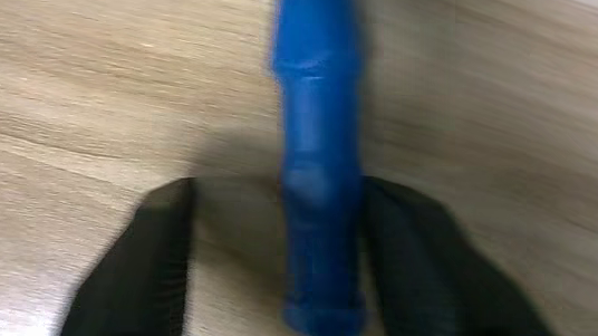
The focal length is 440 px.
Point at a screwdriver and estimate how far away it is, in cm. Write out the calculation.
Pixel: (319, 159)
Edge pixels: (280, 172), (359, 171)
Apparent span = √((359 - 280)² + (172 - 171)²) = 79 px
Actual span ≈ 1.7 cm
Distance from the camera = focal length × actual span / apparent span = 440 × 1.7 / 79 = 9.5 cm
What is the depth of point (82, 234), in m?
0.10
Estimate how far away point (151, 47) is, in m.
0.11
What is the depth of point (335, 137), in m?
0.09
